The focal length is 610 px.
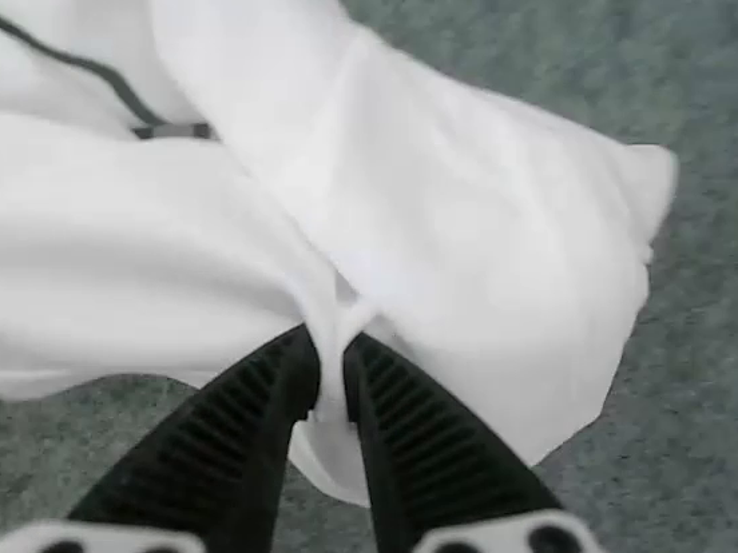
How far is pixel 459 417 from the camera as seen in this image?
0.330 feet

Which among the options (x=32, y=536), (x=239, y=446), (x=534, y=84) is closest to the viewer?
(x=32, y=536)

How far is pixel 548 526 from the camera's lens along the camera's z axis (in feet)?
0.26

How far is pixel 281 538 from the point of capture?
8.40 inches

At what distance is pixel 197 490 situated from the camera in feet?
0.28

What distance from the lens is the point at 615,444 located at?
222mm

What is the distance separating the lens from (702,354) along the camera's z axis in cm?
21.7

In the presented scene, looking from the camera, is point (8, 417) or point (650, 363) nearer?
point (8, 417)

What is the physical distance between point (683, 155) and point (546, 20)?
0.206 ft

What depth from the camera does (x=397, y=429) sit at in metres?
0.10

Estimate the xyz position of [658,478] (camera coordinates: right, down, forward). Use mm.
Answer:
(107, 75, 229)

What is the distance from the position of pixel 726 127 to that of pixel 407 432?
160 mm

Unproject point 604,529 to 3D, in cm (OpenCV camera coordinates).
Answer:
(8.9, 9.5, 23.2)

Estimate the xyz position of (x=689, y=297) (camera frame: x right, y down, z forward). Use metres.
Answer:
(0.109, 0.007, 0.209)

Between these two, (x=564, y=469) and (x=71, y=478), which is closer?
(x=71, y=478)

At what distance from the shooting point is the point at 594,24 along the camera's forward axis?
0.585ft

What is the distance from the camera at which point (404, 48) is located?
0.17 meters

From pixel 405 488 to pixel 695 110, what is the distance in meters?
0.16

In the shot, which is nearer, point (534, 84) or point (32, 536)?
point (32, 536)

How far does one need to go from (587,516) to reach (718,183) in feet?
0.42

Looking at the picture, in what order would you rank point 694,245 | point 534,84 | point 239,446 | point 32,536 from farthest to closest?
1. point 694,245
2. point 534,84
3. point 239,446
4. point 32,536

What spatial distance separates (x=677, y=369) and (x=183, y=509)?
0.621ft
